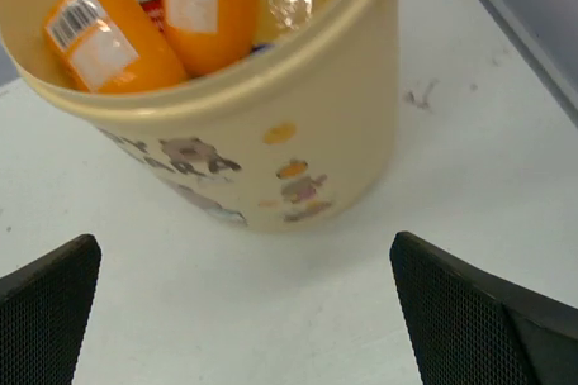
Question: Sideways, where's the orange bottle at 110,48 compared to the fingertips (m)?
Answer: left: 0.079 m

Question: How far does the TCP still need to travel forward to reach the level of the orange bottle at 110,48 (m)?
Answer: 0.160 m

